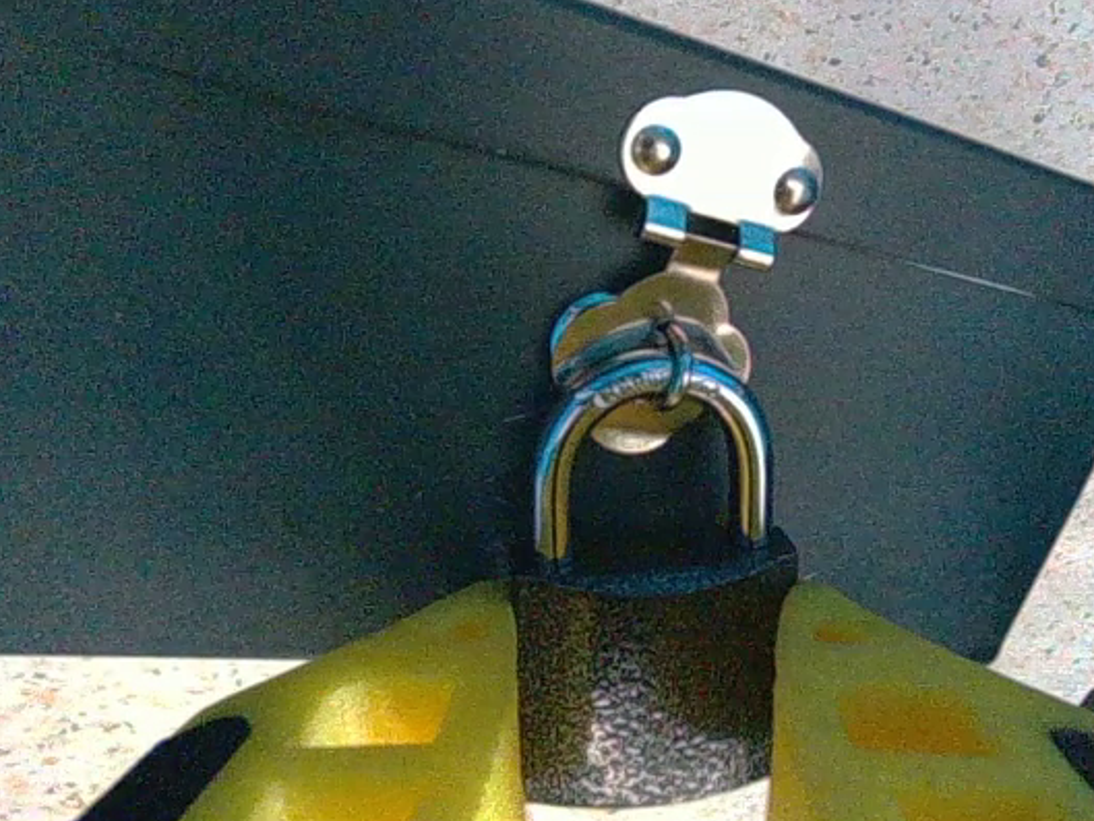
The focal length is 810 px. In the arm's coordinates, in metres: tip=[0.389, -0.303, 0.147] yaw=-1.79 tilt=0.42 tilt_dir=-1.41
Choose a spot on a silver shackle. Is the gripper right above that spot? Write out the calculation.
Silver shackle: pixel (654, 447)
Where the gripper would land: (643, 638)
Offset right in the image ≈ 0.004 m
Offset up in the image ≈ 0.020 m
Image right, in the arm's axes = (cos(yaw), sin(yaw)) = (cos(-1.79), sin(-1.79)) = (-0.217, -0.976)
Image up, in the arm's axes = (-sin(yaw), cos(yaw)) = (0.976, -0.217)
Move = offset right * image right + offset up * image up = 0.004 * (-0.217, -0.976) + 0.020 * (0.976, -0.217) = (0.019, -0.008) m
Target = tip + move = (0.389, -0.303) + (0.019, -0.008) = (0.408, -0.311) m
Distance to move = sqrt(0.019^2 + (-0.008)^2) = 0.021 m
Lined up (within 0.02 m)? 0.021 >= 0.02, so no
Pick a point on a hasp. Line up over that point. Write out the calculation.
Hasp: pixel (716, 189)
Where the gripper would land: (643, 638)
Offset right in the image ≈ 0.010 m
Offset up in the image ≈ 0.050 m
Image right, in the arm's axes = (cos(yaw), sin(yaw)) = (cos(-1.79), sin(-1.79)) = (-0.217, -0.976)
Image up, in the arm's axes = (-sin(yaw), cos(yaw)) = (0.976, -0.217)
Move = offset right * image right + offset up * image up = 0.010 * (-0.217, -0.976) + 0.050 * (0.976, -0.217) = (0.047, -0.021) m
Target = tip + move = (0.389, -0.303) + (0.047, -0.021) = (0.436, -0.324) m
Distance to move = sqrt(0.047^2 + (-0.021)^2) = 0.051 m
Already lined up (within 0.02 m)? 0.051 >= 0.02, so no
